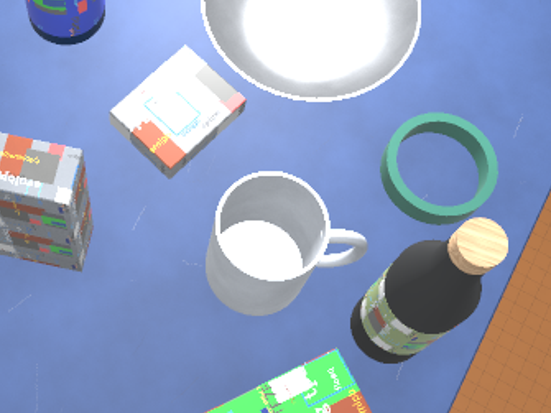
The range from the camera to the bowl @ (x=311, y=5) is 0.884 meters.
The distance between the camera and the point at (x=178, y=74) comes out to 0.821 meters.
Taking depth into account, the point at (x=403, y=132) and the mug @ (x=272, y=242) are 0.145 meters apart.
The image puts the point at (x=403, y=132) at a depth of 0.832 meters.
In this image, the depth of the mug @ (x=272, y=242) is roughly 0.806 meters.
